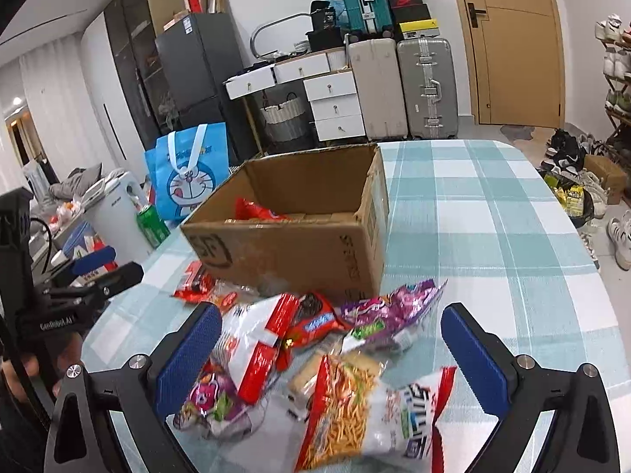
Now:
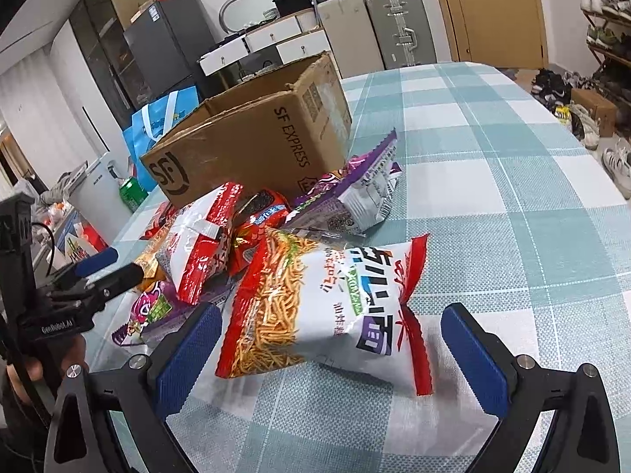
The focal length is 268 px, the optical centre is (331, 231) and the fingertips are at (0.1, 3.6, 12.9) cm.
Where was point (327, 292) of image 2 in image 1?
[386, 423]
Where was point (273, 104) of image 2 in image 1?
[339, 231]
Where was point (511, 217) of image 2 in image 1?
[520, 342]
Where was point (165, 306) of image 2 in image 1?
[227, 402]
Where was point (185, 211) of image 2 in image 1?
[242, 313]
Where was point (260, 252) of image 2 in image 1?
[320, 371]
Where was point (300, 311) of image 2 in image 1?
[366, 436]
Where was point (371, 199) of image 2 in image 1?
[416, 333]
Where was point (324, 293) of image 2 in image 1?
[384, 424]
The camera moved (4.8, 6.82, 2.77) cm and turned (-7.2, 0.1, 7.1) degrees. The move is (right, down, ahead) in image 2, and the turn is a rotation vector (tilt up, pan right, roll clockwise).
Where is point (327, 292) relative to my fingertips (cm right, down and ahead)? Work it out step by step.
Match in image 1: (386, 423)
Lens distortion: too large to triangulate
Depth ≈ 11.3 cm
Right of the camera = (x - centre x) × depth / focal length = (327 - 331) × 11.3 / 268 = -0.2 cm
Down from the camera = (y - centre y) × depth / focal length = (292 - 231) × 11.3 / 268 = 2.6 cm
From the fingertips = (right, down, depth) - fingertips = (-0.2, 2.6, 11.3) - (0.1, 3.6, 12.9) = (-0.3, -1.0, -1.6) cm
Between the fingers? maybe
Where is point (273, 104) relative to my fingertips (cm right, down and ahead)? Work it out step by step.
Match in image 1: (339, 231)
Lens distortion: too large to triangulate
Depth ≈ 18.2 cm
Right of the camera ≈ -4.4 cm
Down from the camera ≈ -9.6 cm
From the fingertips = (right, down, depth) - fingertips = (-4.4, -9.6, 18.2) - (0.1, 3.6, 12.9) = (-4.5, -13.2, 5.3) cm
Between the fingers? no
